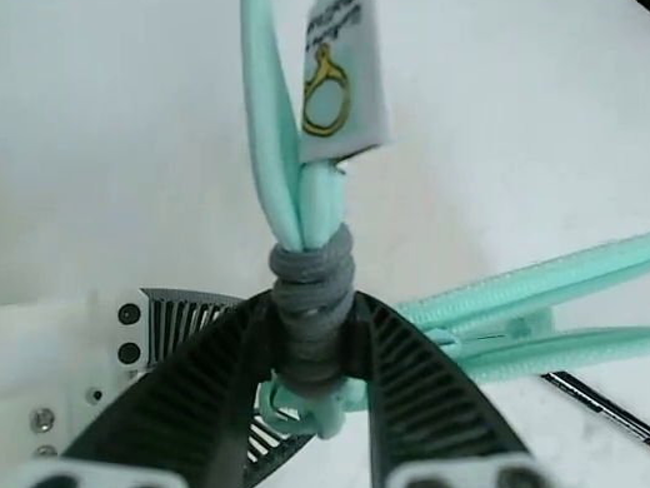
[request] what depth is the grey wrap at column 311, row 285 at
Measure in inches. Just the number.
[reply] 4.9
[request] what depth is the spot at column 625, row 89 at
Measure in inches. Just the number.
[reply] 15.2
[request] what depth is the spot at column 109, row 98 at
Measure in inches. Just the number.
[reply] 14.3
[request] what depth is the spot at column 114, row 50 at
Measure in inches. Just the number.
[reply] 14.6
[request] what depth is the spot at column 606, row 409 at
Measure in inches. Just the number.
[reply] 13.1
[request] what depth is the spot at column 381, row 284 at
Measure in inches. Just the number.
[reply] 13.5
